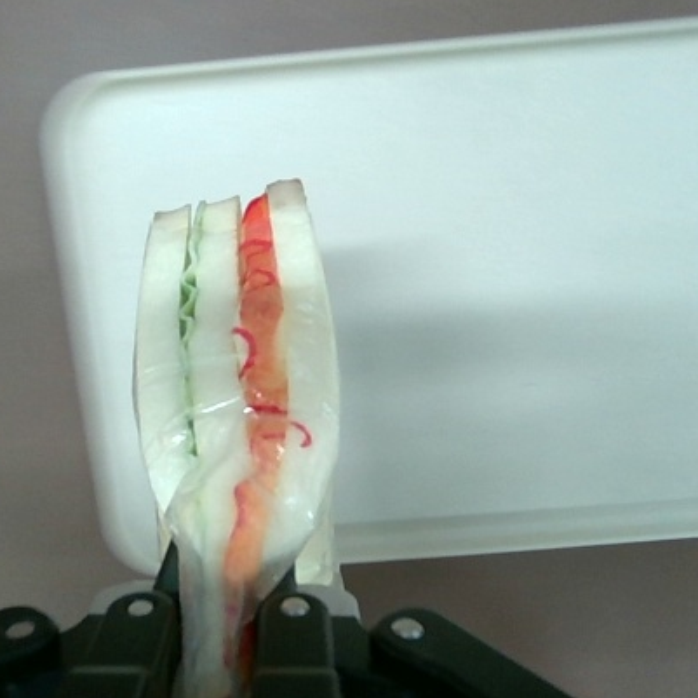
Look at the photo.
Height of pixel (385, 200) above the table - 0.0 cm.
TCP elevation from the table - 20.1 cm.
